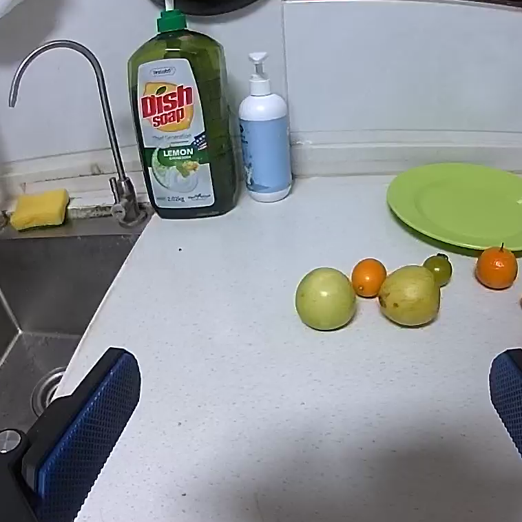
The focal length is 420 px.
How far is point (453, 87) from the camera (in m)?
0.555
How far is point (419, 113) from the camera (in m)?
0.576
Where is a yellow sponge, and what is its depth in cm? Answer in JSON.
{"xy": [45, 209], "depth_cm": 53.7}
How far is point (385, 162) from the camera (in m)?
0.598
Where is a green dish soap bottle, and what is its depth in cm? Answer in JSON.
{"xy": [175, 76], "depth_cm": 41.8}
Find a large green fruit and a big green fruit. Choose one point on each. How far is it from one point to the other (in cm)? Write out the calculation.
Large green fruit: at (409, 297), depth: about 31.9 cm
Big green fruit: at (325, 297), depth: about 32.6 cm
Gap across the image: about 6.5 cm
Depth gap = 32.6 - 31.9 = 0.7 cm
Straight-line distance = sqrt(gap across the image^2 + depth gap^2) = sqrt(6.5^2 + 0.7^2) = 6.5 cm
